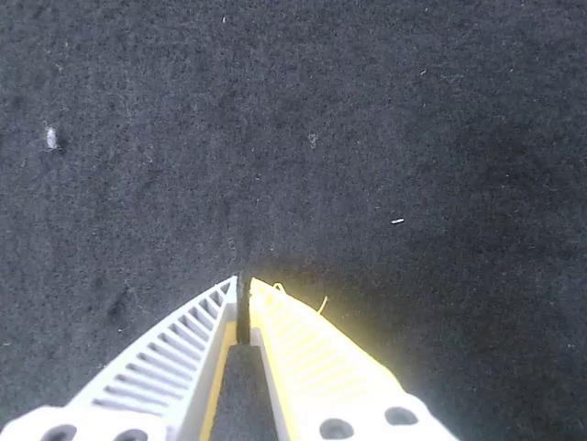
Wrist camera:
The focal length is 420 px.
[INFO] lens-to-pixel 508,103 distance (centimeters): 16.5
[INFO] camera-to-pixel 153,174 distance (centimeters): 17.3
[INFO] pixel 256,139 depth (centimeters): 17.1
